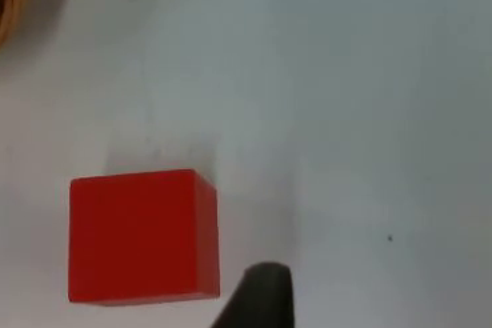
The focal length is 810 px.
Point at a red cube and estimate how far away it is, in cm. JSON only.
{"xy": [140, 227], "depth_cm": 31.3}
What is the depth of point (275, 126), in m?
0.373
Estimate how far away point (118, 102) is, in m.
0.381
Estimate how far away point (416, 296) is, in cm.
34.8
